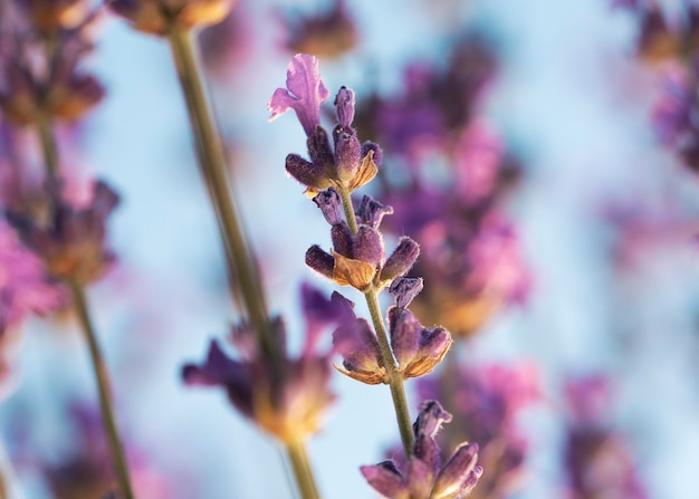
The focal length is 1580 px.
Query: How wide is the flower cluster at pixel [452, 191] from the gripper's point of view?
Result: approximately 0.024 m
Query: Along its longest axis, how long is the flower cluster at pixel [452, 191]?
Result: approximately 0.048 m
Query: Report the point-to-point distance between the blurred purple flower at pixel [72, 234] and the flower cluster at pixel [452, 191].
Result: approximately 0.087 m
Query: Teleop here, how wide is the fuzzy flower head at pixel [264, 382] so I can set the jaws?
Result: approximately 0.018 m
